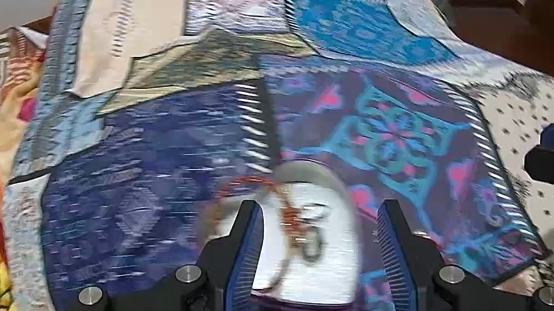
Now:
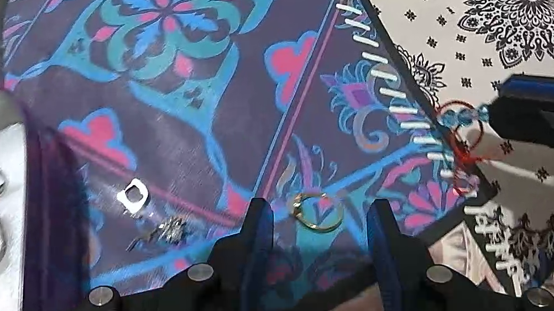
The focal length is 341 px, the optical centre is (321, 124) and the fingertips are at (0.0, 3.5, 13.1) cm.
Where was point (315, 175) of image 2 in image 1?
[468, 234]
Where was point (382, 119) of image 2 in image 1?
[498, 209]
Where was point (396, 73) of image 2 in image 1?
[506, 185]
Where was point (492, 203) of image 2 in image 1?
[548, 259]
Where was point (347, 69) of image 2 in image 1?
[482, 181]
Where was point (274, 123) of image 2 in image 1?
[451, 205]
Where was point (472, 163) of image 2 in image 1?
[540, 237]
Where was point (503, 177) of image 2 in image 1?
out of view
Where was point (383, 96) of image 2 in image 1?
[499, 197]
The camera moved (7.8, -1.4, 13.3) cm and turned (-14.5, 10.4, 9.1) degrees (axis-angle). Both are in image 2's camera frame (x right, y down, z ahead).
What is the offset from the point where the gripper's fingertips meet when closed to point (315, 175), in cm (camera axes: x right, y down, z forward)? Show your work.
Match in image 1: (468, 234)
Lens distortion: too large to triangulate
Estimated depth ≈ 13.4 cm
Right of the camera = (x − centre x) × depth / focal length = (315 − 321) × 13.4 / 341 = -0.2 cm
Down from the camera = (y − centre y) × depth / focal length = (175 − 124) × 13.4 / 341 = 2.0 cm
Offset = (right, down, depth) − fingertips = (-0.2, 2.0, 13.4) − (0.0, 3.5, 13.1) = (-0.2, -1.5, 0.3) cm
Between the fingers? maybe
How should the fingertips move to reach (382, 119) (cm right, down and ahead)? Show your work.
Match in image 1: (498, 209)
Lens distortion: too large to triangulate
Estimated depth ≈ 15.5 cm
Right of the camera = (x − centre x) × depth / focal length = (382 − 321) × 15.5 / 341 = 2.8 cm
Down from the camera = (y − centre y) × depth / focal length = (119 − 124) × 15.5 / 341 = -0.2 cm
Offset = (right, down, depth) − fingertips = (2.8, -0.2, 15.5) − (0.0, 3.5, 13.1) = (2.8, -3.7, 2.4) cm
Between the fingers? no
